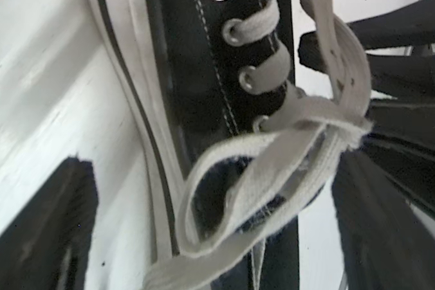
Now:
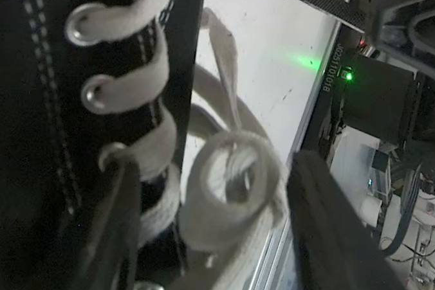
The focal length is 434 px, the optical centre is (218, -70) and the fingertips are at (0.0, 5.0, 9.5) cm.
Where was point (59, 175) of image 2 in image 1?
[224, 88]
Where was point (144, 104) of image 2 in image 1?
[264, 37]
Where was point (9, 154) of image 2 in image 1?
[191, 72]
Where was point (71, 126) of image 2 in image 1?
[219, 56]
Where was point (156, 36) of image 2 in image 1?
out of view
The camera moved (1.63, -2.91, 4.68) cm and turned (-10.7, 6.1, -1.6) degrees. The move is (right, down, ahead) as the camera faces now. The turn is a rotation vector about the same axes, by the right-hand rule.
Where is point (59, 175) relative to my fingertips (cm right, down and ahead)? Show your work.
Match in image 1: (224, 88)
Lens distortion: small
With the camera's turn undone = (224, 88) rotated by (10.7, -6.1, 1.6) degrees = (175, 1)
Shift in y = 1 - 175 = -174 px
Pixels from centre = 1 - (-70) = 71 px
Depth = (focal length · move down - pixels from centre · move ahead) / shift = (434 · (-2.91) - 71 · 4.68) / (-174) = (-1262.94 - 332.28) / (-174) = -1595.22 / (-174) = 9.2 cm
Right of the camera ≈ -3.4 cm
Down from the camera ≈ 4.9 cm
From the fingertips = (right, down, depth) - fingertips = (-3.4, 4.9, 9.2) - (0.0, 5.0, 9.5) = (-3.4, -0.1, -0.3) cm
Would closing now pinch that exact spot? maybe
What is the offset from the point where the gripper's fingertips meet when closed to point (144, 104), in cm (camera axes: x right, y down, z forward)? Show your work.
Match in image 1: (264, 37)
Lens distortion: small
With the camera's turn undone = (264, 37) rotated by (10.7, -6.1, 1.6) degrees = (215, -46)
Shift in y = -46 - 104 = -150 px
Pixels from centre = -46 - (-70) = 24 px
Depth = (focal length · move down - pixels from centre · move ahead) / shift = (434 · (-2.91) - 24 · 4.68) / (-150) = (-1262.94 - 112.32) / (-150) = -1375.26 / (-150) = 9.2 cm
Right of the camera ≈ -1.6 cm
Down from the camera ≈ 3.4 cm
From the fingertips = (right, down, depth) - fingertips = (-1.6, 3.4, 9.2) - (0.0, 5.0, 9.5) = (-1.6, -1.6, -0.3) cm
Would closing now pinch that exact spot? maybe
